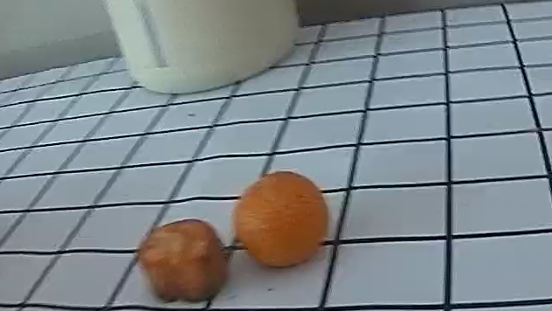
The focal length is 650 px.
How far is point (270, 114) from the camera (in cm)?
38.8
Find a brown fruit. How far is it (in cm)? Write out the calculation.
Pixel: (182, 256)
Opposite edges: (166, 224), (203, 299)
Size in pixels = sqrt((203 - 166)**2 + (299 - 224)**2) = 84 px
Physical size ~ 3.4 cm
Distance = focal length * physical size / size in pixels = 650 * 3.4 / 84 = 26.3 cm
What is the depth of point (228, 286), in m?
0.264
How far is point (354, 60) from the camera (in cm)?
42.2
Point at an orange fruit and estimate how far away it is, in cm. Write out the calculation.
Pixel: (284, 212)
Opposite edges: (248, 253), (315, 186)
Size in pixels = sqrt((315 - 248)**2 + (253 - 186)**2) = 95 px
Physical size ~ 3.7 cm
Distance = focal length * physical size / size in pixels = 650 * 3.7 / 95 = 25.3 cm
